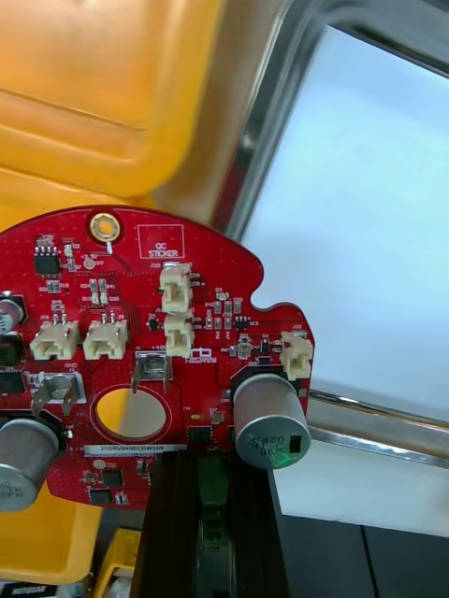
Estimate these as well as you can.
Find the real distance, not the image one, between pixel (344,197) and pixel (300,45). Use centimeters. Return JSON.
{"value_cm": 8.2}
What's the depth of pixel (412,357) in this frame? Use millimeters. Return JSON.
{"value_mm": 269}
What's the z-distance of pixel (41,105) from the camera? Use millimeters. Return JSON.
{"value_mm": 185}
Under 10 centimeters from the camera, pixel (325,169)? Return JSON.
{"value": false}
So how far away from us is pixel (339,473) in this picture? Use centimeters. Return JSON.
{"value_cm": 33.3}
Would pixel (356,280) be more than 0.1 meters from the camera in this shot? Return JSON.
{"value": true}
